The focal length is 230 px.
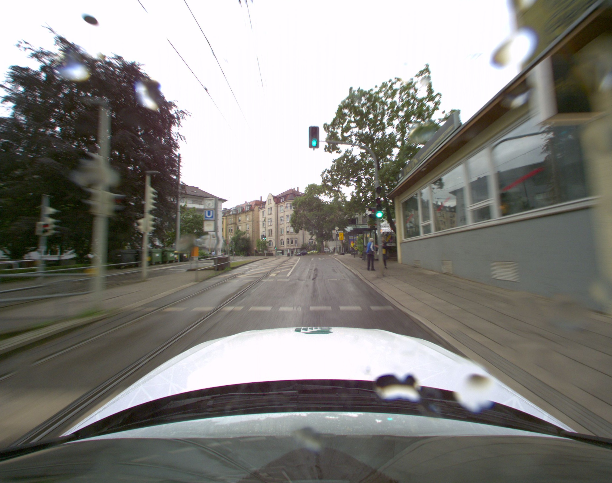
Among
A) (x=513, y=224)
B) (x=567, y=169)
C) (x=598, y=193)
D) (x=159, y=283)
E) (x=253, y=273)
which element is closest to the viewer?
(x=598, y=193)

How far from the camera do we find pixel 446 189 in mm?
9379

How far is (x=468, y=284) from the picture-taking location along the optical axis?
6996 millimetres

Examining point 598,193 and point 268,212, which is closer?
point 598,193

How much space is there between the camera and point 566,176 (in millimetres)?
4874

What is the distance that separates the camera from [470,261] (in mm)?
7229

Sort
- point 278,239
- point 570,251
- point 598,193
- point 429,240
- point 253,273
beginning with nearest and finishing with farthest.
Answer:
point 598,193 < point 570,251 < point 429,240 < point 253,273 < point 278,239

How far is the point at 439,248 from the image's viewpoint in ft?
29.9

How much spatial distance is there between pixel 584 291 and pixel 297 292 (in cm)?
650

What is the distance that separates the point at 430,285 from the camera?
7321mm

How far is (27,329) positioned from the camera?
490 cm

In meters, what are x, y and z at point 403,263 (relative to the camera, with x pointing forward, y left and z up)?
(13.04, -5.29, -1.32)

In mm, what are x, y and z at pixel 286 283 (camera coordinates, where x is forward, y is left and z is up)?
(9181, 973, -1699)

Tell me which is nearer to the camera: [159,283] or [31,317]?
[31,317]

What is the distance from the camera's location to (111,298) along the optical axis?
762cm

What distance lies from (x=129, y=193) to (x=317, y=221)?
3285cm

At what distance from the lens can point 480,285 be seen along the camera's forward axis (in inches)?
264

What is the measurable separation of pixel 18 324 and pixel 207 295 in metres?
4.13

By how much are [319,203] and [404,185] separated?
3774 centimetres

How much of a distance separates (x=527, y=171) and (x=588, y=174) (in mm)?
2089

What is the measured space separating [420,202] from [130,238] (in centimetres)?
2207

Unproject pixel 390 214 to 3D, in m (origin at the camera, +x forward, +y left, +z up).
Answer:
(19.50, -6.80, 2.15)

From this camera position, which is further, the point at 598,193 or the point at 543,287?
the point at 543,287
